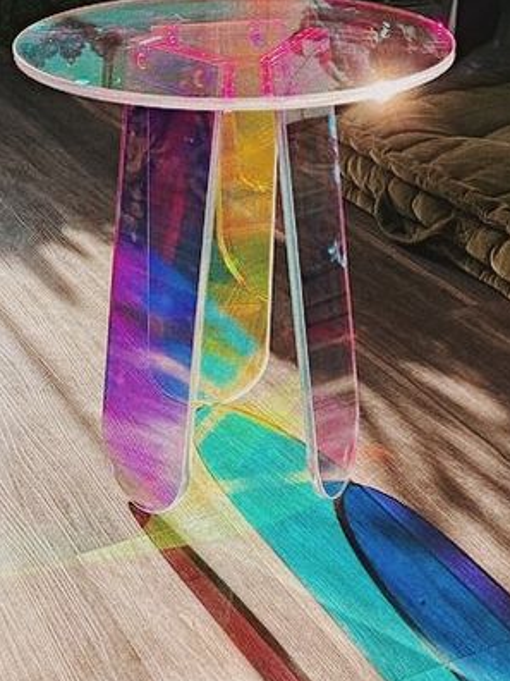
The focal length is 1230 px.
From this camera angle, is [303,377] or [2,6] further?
[2,6]

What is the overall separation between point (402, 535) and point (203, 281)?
38cm

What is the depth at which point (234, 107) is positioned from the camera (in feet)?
4.09

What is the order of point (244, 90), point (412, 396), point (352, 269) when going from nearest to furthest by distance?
point (244, 90), point (412, 396), point (352, 269)

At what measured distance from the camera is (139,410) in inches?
58.9

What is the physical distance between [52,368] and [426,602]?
680 millimetres

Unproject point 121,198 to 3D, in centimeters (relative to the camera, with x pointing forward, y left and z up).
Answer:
(146, 16, 17)

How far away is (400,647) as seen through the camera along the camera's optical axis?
52.6 inches

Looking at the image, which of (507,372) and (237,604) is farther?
(507,372)

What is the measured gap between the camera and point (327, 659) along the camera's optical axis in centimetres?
132

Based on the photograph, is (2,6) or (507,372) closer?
(507,372)

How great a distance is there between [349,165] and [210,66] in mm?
1044

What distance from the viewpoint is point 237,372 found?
1.73 meters

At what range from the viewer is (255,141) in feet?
5.28

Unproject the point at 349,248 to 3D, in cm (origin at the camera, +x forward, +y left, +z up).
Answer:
(226, -17, 17)

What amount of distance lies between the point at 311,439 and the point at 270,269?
27cm

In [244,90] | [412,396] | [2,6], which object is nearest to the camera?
[244,90]

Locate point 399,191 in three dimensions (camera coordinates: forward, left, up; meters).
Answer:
(2.26, -0.26, 0.27)

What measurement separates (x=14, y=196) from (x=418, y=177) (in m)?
0.80

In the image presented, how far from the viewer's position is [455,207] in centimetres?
214

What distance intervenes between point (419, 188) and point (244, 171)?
0.66m

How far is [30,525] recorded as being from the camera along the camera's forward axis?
1.49 metres

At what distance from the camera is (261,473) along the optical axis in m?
1.61
